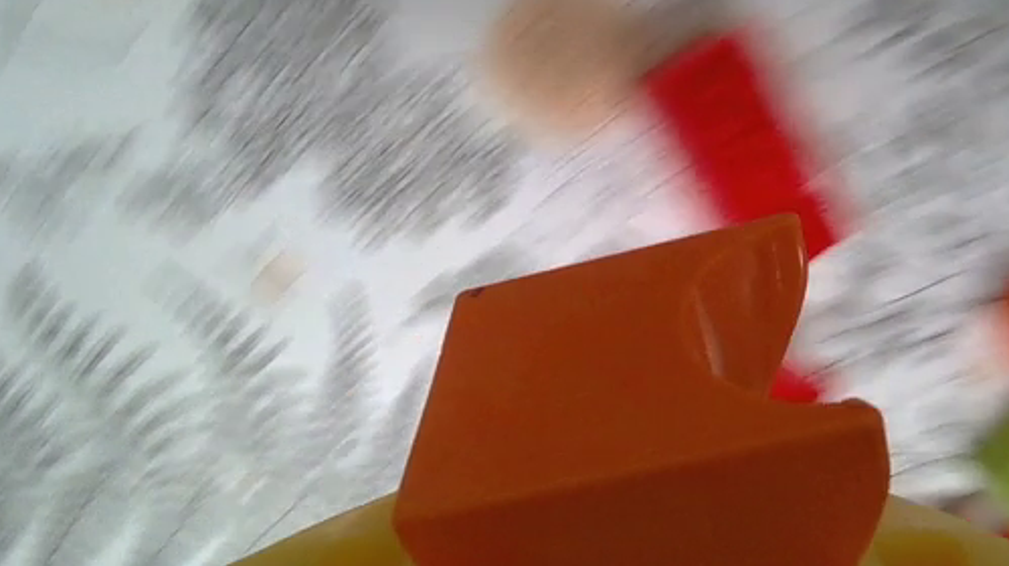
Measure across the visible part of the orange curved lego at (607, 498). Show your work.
Physical size ≈ 3.8 cm
Edges: (406, 547), (881, 432)
Size in the image = √((881 - 406)² + (547 - 432)²) = 489 px
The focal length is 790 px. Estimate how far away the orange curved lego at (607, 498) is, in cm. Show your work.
Depth = focal length · physical size / size in the image = 790 · 3.8 / 489 = 6.1 cm
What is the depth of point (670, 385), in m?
0.065
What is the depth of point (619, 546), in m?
0.062
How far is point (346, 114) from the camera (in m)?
0.193
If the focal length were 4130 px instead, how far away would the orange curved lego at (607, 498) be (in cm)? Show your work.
Depth = focal length · physical size / size in the image = 4130 · 3.8 / 489 = 32.1 cm
